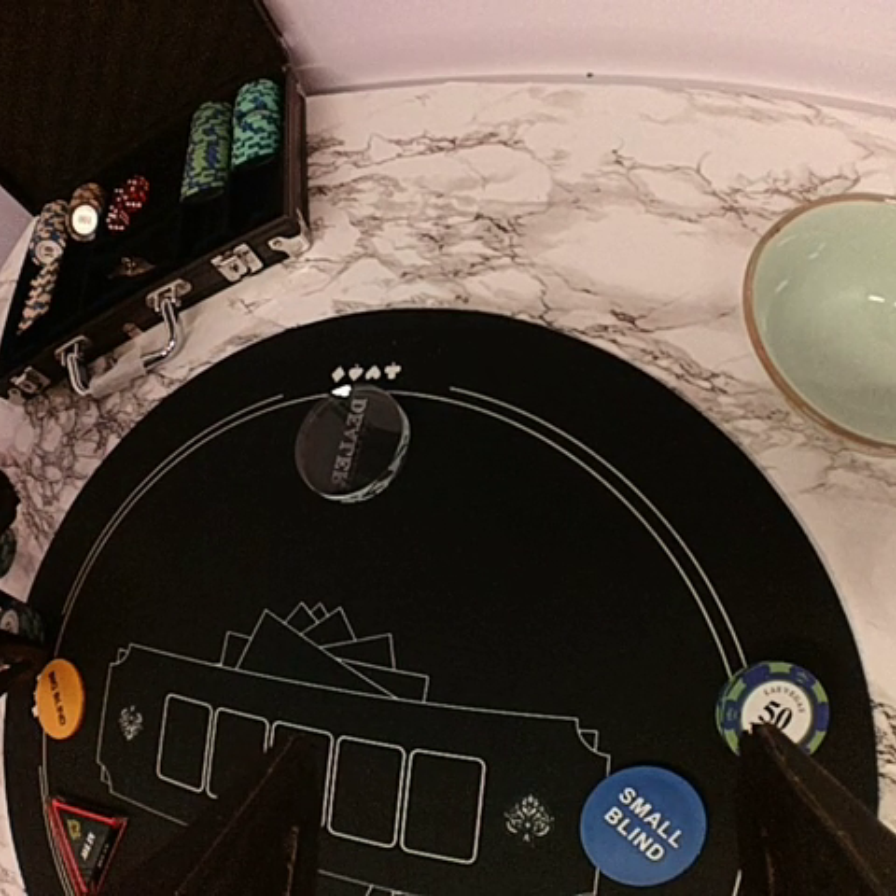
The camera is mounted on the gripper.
Q1. how much do we shift the wrist sideways to center the fingers on the blue SMALL BLIND disc at pixel (644, 824)
Measure in centimeters. Number only. Count right as positive.
A1. 5

Q2. how much do we shift the wrist sideways to center the fingers on the dealer disc at pixel (353, 445)
Measure in centimeters. Number only. Use signs: + is right.
A2. -8

Q3. how much do we shift the wrist sideways to center the fingers on the pale green bowl at pixel (889, 322)
Measure in centimeters. Number only. Positive means right.
A3. 16

